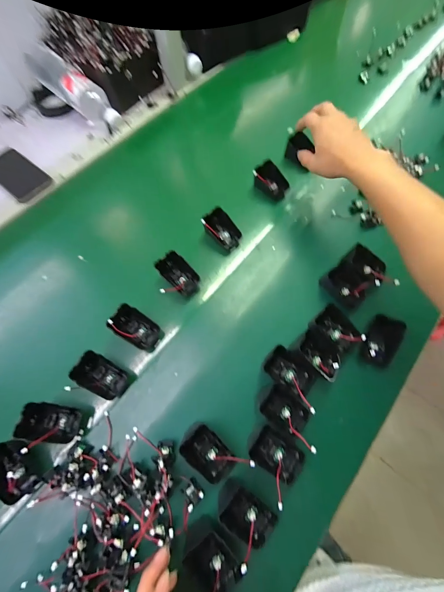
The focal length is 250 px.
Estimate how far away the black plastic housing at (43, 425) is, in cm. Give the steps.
Edge pixels: (17, 423), (83, 429)
Real span ~ 8.5 cm
Span in the image = sqrt((83 - 17)**2 + (429 - 423)**2) = 66 px
Depth = focal length * real span / span in the image = 250 * 8.5 / 66 = 32.2 cm
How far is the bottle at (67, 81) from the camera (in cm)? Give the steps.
Edge pixels: (27, 52), (118, 123)
Real span ~ 25.7 cm
Span in the image = sqrt((118 - 27)**2 + (123 - 52)**2) = 115 px
Depth = focal length * real span / span in the image = 250 * 25.7 / 115 = 55.9 cm
